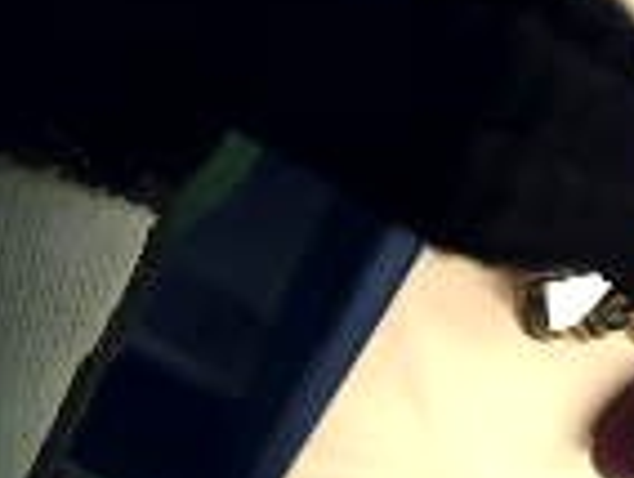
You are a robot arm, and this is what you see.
i need the depth for the spot at (502,306) About 19.2 cm.
i need the depth for the spot at (430,453) About 23.0 cm.
i need the depth for the spot at (328,475) About 24.6 cm.
i need the depth for the spot at (529,355) About 20.1 cm.
i need the depth for the spot at (511,399) About 21.1 cm.
i need the depth for the spot at (587,355) About 19.7 cm.
How far off is the spot at (627,448) from whoever took this picture? About 18.6 cm.
What's the distance between the spot at (502,306) and the spot at (511,399)? About 8.7 cm.
